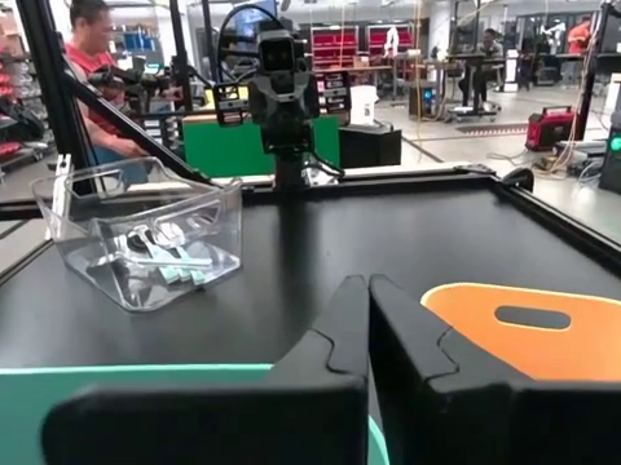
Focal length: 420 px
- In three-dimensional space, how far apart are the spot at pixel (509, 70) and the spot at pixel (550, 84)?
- Around 483 mm.
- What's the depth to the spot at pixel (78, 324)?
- Around 419 mm.
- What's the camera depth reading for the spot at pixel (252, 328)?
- Around 391 mm.
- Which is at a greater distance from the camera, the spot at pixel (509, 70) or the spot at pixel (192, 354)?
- The spot at pixel (509, 70).
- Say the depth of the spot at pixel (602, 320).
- Around 268 mm.
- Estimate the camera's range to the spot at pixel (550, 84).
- Around 4600 mm.
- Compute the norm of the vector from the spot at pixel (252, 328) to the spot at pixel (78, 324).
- Around 179 mm.
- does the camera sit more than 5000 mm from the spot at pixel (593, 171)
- No.
